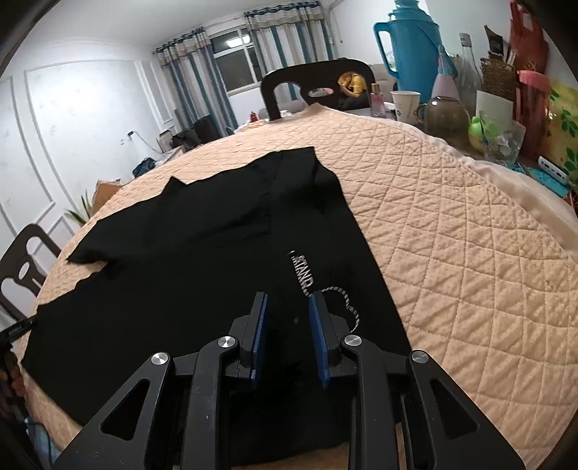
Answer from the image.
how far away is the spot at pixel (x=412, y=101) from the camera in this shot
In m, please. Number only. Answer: 0.338
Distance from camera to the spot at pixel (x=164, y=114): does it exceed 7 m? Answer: no
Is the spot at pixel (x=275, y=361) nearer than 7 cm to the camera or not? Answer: no
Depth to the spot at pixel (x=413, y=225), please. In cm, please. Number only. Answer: 16.2
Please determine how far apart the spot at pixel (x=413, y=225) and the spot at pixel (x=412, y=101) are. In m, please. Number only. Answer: 0.362
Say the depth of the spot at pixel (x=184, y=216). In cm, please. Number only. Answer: 25.8
